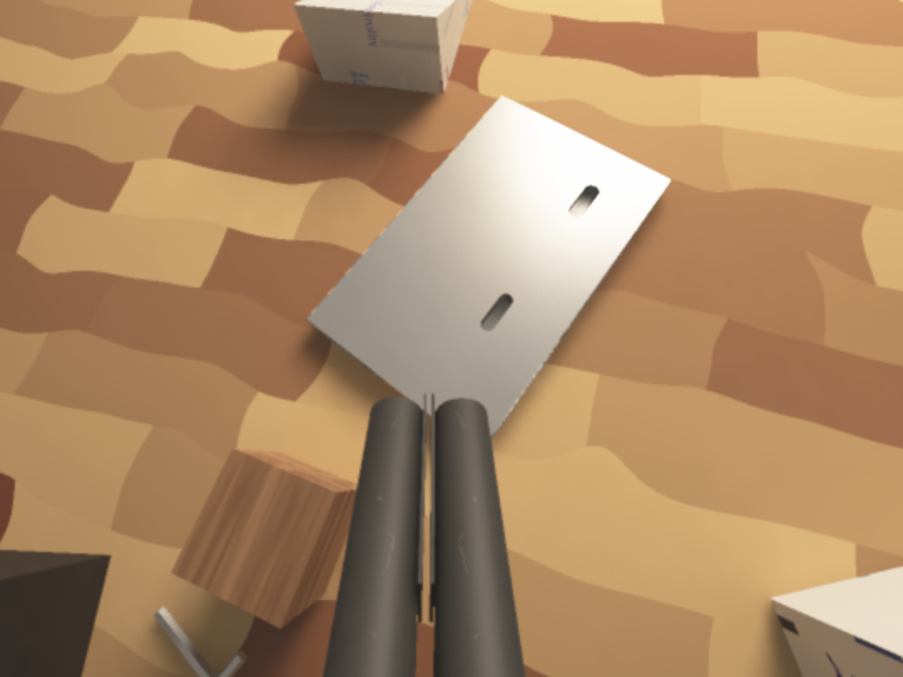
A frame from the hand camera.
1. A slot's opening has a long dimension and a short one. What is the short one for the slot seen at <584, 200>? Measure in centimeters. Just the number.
0.7
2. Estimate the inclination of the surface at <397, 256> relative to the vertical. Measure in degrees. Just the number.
90
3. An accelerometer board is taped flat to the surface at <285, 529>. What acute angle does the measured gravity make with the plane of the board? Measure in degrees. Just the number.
90
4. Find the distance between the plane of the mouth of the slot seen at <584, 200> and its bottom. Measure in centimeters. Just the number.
0.6
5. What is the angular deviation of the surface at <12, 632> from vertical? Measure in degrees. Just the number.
0
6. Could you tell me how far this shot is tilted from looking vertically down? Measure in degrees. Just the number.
17
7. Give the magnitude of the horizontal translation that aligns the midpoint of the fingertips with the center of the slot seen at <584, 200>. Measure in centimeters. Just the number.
10.4
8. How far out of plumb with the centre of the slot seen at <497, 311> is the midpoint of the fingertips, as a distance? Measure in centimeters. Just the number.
4.6
